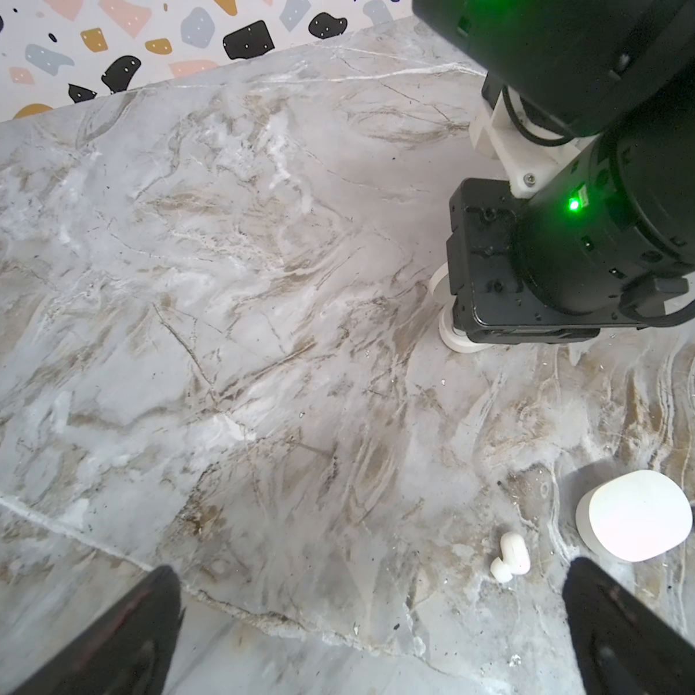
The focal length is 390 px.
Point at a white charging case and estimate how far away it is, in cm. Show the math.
Location: (634, 517)
Edge pixels: (582, 539), (685, 496)
Size in the image = sqrt((685 - 582)^2 + (539 - 496)^2) = 112 px
Real size: about 6.3 cm
Depth = focal length * real size / size in the image = 390 * 6.3 / 112 = 21.9 cm
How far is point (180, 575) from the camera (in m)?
0.235
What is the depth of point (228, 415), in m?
0.276
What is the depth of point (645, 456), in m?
0.257
